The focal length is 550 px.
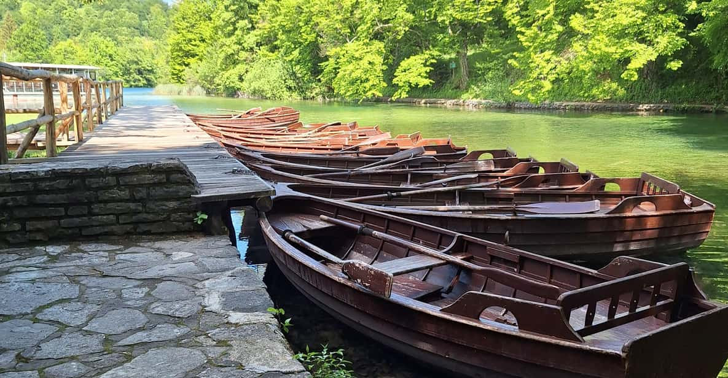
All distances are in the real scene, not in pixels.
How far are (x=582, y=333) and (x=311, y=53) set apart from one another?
45.3m

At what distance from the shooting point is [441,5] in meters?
36.1

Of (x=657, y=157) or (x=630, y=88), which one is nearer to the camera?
(x=657, y=157)

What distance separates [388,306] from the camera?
4.16m

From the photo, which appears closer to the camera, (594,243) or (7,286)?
(7,286)

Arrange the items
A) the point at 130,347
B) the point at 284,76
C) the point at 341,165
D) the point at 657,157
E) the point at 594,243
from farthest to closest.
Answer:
the point at 284,76 → the point at 657,157 → the point at 341,165 → the point at 594,243 → the point at 130,347

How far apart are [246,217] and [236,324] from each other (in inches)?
287

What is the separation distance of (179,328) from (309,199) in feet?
11.6

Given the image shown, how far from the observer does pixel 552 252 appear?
6621 mm

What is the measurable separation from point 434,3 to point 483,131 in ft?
57.8

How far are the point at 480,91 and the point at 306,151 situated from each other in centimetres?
2562

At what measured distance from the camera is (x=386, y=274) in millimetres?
3938

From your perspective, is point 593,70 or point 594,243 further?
point 593,70

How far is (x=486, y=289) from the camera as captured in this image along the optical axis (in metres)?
4.46

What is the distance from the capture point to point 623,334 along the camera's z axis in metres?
3.66

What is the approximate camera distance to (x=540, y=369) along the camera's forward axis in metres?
3.43

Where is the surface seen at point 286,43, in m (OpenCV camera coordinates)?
(-6.57, -12.34, 47.00)

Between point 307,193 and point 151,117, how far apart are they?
389 inches

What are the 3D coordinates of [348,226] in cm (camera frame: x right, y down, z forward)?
(-16, 39, 575)

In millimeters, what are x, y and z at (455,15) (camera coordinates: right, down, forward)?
(5741, -10884, 34719)

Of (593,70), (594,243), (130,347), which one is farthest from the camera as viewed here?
(593,70)

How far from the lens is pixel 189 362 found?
2.61 metres

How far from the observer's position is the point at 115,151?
817cm
